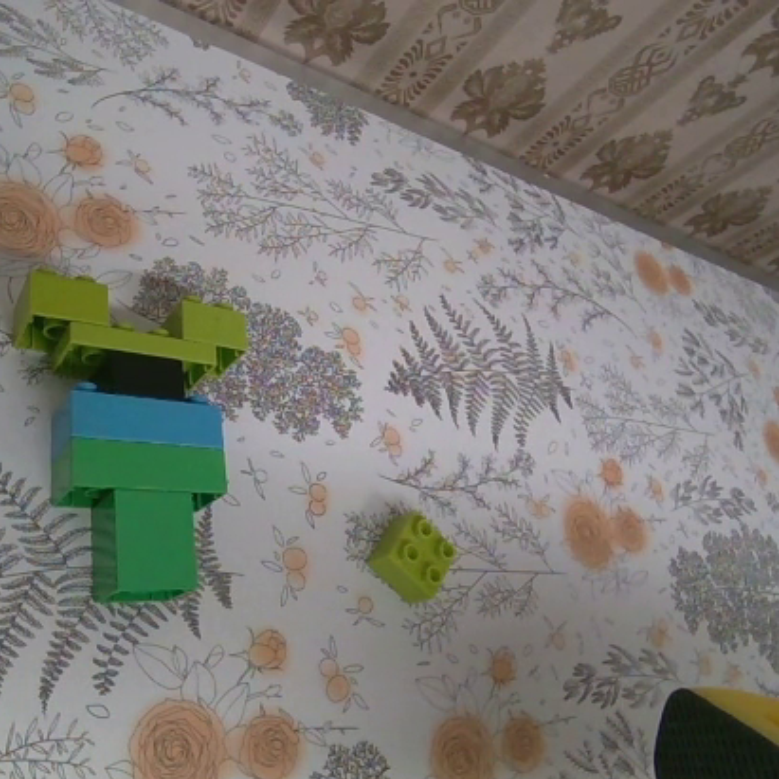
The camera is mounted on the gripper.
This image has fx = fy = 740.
- How far must the arm move sideways so the gripper is aligned with the loose lime brick @ (414, 554)? (Unit: cm)
- Right: 6.1 centimeters.
- Ignoring left-right and up-down, how far ahead of the fingers along the gripper's pointing direction is the carrot @ (133, 446)? (Unit: cm)
- Roughly 18.9 centimeters.
- Along the tool's pointing axis, how far past the tip is the loose lime brick @ (414, 554)? (Unit: cm)
- Roughly 22.9 centimeters.
- State the lateral offset of the carrot @ (133, 446) with respect to the gripper tips. (Unit: cm)
- Left: 5.9 centimeters.
